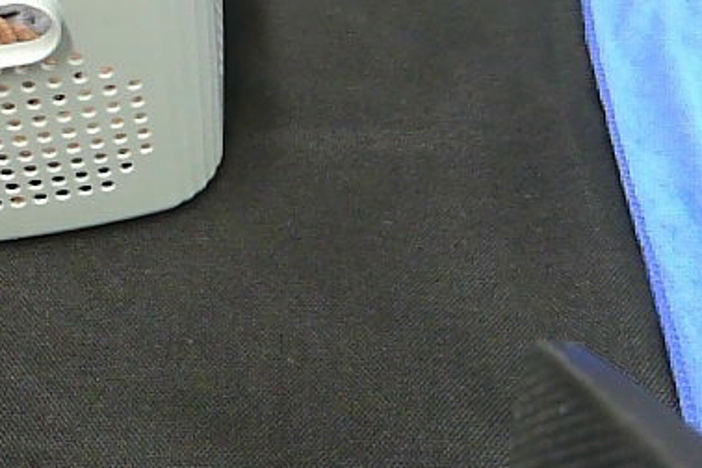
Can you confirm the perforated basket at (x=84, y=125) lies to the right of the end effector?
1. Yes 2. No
2. No
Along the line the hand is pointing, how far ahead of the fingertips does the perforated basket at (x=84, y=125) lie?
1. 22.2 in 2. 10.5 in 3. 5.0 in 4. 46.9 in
2. 10.5 in
